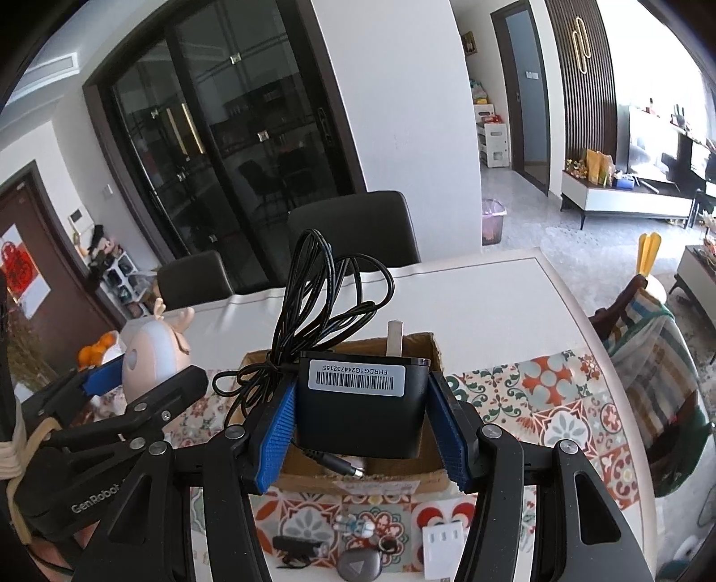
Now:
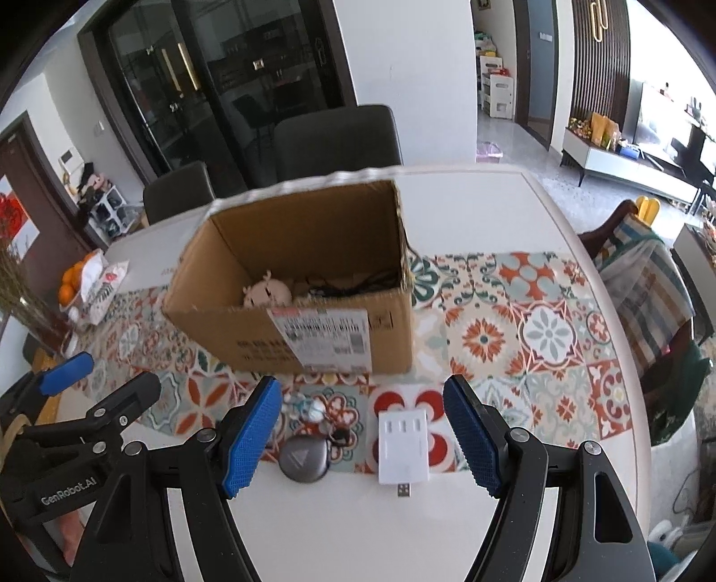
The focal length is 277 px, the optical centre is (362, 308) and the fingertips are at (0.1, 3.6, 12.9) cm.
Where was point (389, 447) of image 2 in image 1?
[432, 553]
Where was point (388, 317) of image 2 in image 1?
[437, 479]
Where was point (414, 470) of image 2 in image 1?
[454, 567]
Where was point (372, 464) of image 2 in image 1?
[417, 564]
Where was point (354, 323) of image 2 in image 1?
[407, 483]
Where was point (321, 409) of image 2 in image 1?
[372, 528]
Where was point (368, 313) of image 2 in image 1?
[420, 481]
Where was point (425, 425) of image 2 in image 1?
[462, 533]
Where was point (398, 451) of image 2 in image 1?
[441, 555]
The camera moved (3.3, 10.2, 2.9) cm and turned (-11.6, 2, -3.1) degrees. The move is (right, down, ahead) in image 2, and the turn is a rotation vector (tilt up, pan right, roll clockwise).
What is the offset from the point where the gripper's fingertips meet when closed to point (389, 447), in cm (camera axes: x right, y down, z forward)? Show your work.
In image 1: (432, 553)
Lens distortion: too large to triangulate
Depth by eye ≈ 24.5 cm
Right of the camera ≈ 2.6 cm
Down from the camera ≈ 13.6 cm
From the fingertips = (right, down, depth) − fingertips = (2.6, 13.6, 24.5) − (0.1, 3.6, 12.9) = (2.5, 10.0, 11.6) cm
If I closed now, would that point be between the fingertips? no
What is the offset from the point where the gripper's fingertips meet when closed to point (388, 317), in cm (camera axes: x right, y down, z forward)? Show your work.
In image 1: (437, 479)
Lens distortion: too large to triangulate
Depth by eye ≈ 19.8 cm
Right of the camera = (x − centre x) × depth ÷ focal length = (388 − 362) × 19.8 ÷ 277 = 1.9 cm
Down from the camera = (y − centre y) × depth ÷ focal length = (317 − 308) × 19.8 ÷ 277 = 0.6 cm
From the fingertips = (right, down, depth) − fingertips = (1.9, 0.6, 19.8) − (0.1, 3.6, 12.9) = (1.8, -3.0, 6.9) cm
If I closed now, would that point be between the fingertips? no
